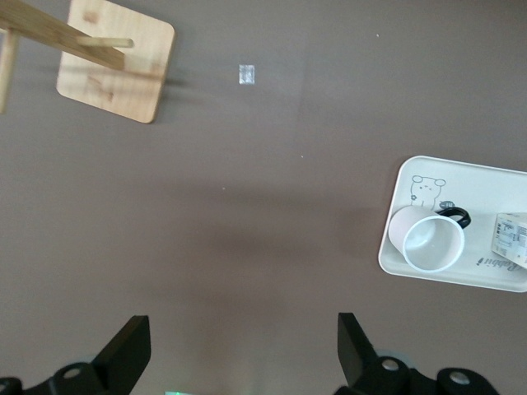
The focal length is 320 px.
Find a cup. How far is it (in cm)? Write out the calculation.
Position in the image: (426, 236)
Edges: (428, 272), (429, 210)
Apparent size = sqrt((429 - 428)**2 + (272 - 210)**2) = 62 px
Real size ~ 10.4 cm
Distance from the camera = focal length * real size / apparent size = 320 * 10.4 / 62 = 53.7 cm
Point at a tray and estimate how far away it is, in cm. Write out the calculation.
Position in the image: (436, 184)
Edges: (451, 283), (468, 164)
Apparent size = sqrt((468 - 451)**2 + (283 - 164)**2) = 120 px
Real size ~ 22.1 cm
Distance from the camera = focal length * real size / apparent size = 320 * 22.1 / 120 = 58.9 cm
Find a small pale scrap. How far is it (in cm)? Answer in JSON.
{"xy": [245, 69], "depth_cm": 51.5}
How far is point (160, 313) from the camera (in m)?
0.62
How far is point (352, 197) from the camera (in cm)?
56.3
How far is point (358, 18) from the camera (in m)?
0.50
